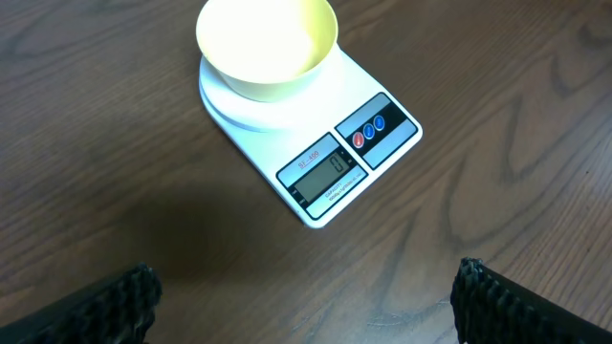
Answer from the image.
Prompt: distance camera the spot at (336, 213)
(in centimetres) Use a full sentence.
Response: The spot at (336, 213) appears at a camera distance of 27 centimetres.

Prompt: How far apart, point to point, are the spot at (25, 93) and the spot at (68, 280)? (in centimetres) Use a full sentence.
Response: The Euclidean distance from the spot at (25, 93) to the spot at (68, 280) measures 21 centimetres.

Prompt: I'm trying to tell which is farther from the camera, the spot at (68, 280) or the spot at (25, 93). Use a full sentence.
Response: Of the spot at (68, 280) and the spot at (25, 93), the more distant from the viewpoint is the spot at (25, 93).

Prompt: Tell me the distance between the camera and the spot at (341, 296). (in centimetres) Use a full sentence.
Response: In this image, the depth of the spot at (341, 296) is roughly 26 centimetres.

